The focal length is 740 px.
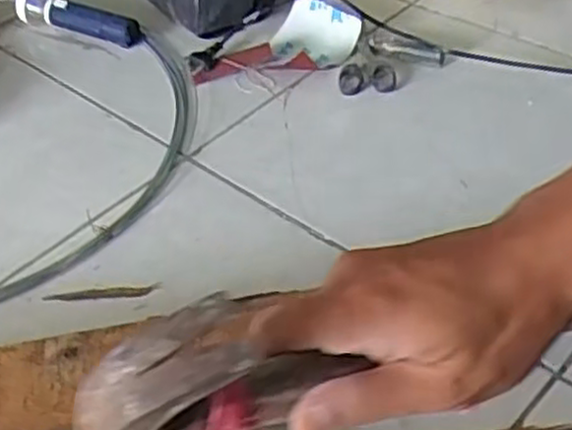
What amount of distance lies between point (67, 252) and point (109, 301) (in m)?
0.074

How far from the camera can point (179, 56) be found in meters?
0.890

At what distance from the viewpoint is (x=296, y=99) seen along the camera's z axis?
0.830 meters

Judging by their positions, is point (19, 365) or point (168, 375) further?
point (19, 365)

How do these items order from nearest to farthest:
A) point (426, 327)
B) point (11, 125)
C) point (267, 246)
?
point (426, 327) < point (267, 246) < point (11, 125)

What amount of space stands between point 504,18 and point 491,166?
0.889ft

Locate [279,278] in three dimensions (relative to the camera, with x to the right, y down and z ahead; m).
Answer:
(-0.007, 0.056, 0.660)

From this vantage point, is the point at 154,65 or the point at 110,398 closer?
the point at 110,398

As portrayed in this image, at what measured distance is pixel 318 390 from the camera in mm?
295

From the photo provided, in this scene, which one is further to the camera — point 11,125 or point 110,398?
point 11,125

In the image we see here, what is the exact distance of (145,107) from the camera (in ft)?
2.703

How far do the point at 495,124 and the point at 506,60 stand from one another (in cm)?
9.7

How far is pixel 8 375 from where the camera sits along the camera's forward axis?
18.11 inches

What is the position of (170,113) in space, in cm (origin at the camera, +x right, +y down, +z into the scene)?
(-12.7, -11.1, 81.3)

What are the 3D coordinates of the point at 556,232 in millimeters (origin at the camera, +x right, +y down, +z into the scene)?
(104, 7, 303)

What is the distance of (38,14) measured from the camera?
93.7 centimetres

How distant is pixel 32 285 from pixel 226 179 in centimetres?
21.7

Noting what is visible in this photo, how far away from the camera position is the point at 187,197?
2.337 feet

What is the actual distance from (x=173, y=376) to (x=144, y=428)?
0.88 inches

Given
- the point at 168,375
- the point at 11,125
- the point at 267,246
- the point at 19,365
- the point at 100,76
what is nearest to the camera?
the point at 168,375

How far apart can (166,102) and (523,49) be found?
16.25 inches

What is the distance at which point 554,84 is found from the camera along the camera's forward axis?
2.734 ft

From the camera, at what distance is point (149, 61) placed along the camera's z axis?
89.2 cm
